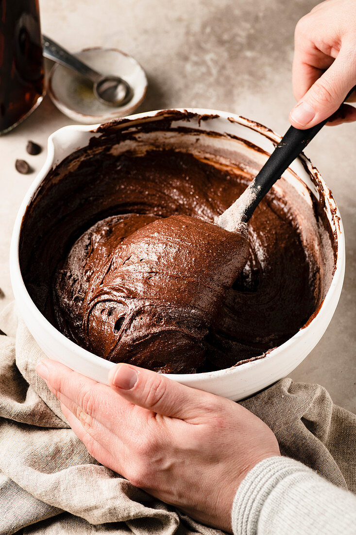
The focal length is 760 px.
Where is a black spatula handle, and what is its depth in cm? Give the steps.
Location: (280, 162)
Endpoints: (242, 219), (352, 87)
Size in the image = sqrt((352 - 242)^2 + (219 - 87)^2) = 172 px
Actual size: about 11.8 cm
Depth = focal length * actual size / size in the image = 760 * 11.8 / 172 = 52.1 cm
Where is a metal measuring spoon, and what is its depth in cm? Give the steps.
Location: (100, 81)
Endpoints: (42, 42), (128, 100)
Size in the image = sqrt((128 - 42)^2 + (100 - 42)^2) = 104 px
Actual size: about 9.6 cm
Depth = focal length * actual size / size in the image = 760 * 9.6 / 104 = 70.2 cm
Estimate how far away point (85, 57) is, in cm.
71.2
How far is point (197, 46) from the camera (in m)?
0.75
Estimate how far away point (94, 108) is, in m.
0.70
